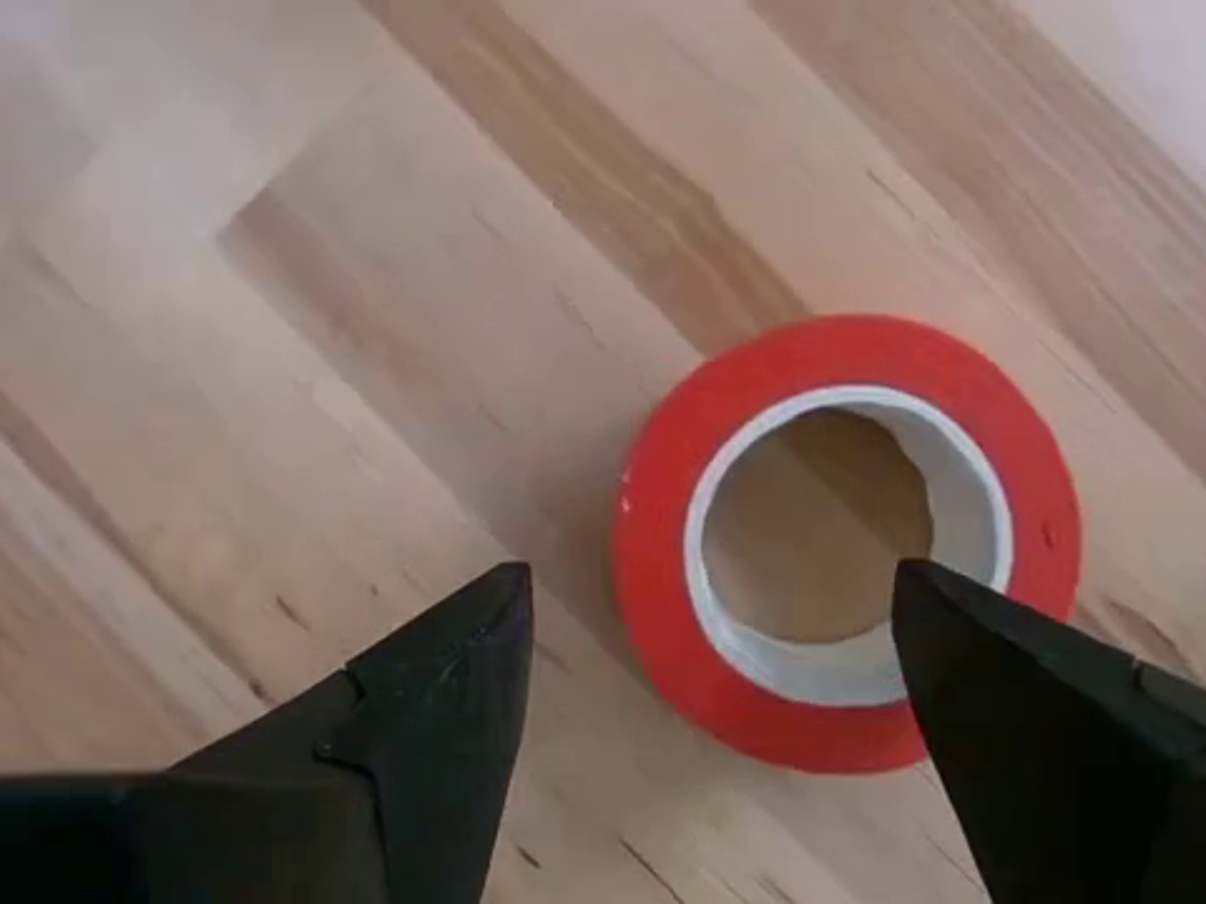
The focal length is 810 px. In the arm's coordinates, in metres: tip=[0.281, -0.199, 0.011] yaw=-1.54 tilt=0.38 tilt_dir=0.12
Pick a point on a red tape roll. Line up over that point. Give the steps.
Red tape roll: at (797, 706)
Spot straight below the gripper: (727, 591)
Error right in the image: about 0.010 m
Error up in the image: about -0.015 m
Image right, in the arm's axes = (cos(yaw), sin(yaw)) = (cos(-1.54), sin(-1.54)) = (0.031, -1.000)
Image up, in the arm's axes = (-sin(yaw), cos(yaw)) = (1.000, 0.031)
Move = error right * image right + error up * image up = 0.010 * (0.031, -1.000) + (-0.015) * (1.000, 0.031) = (-0.015, -0.010) m
New position = tip + move = (0.281, -0.199) + (-0.015, -0.010) = (0.266, -0.209) m
Length of the move = sqrt((-0.015)^2 + (-0.010)^2) = 0.018 m
Lined up before the move (within 0.02 m)? 0.018 < 0.02, so yes
